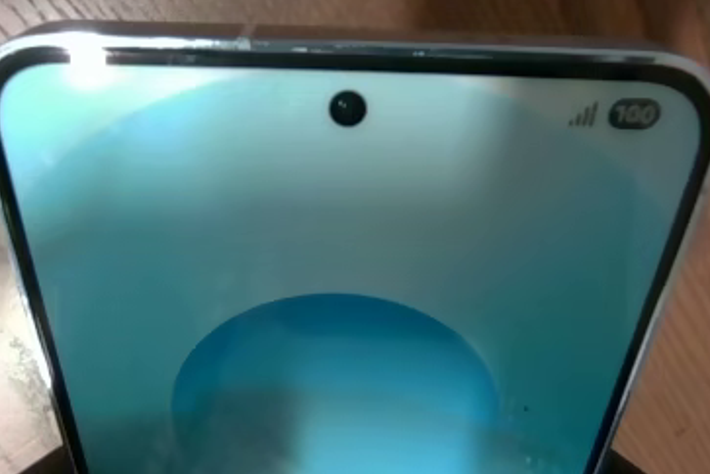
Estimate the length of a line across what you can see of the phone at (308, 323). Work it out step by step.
Real span ≈ 7.1 cm
Endpoints: (34, 317), (650, 332)
Span in the image = √((650 - 34)² + (332 - 317)²) = 616 px
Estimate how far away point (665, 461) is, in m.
0.27
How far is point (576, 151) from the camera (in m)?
0.06
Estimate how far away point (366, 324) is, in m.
0.07
